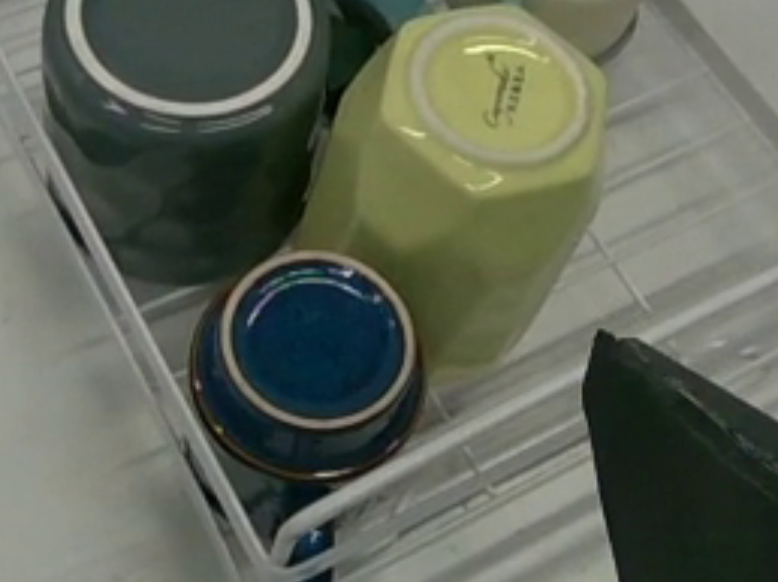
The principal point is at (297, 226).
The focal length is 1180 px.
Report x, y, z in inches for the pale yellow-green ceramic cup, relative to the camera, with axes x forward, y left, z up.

(11.7, -1.7, 0.9)

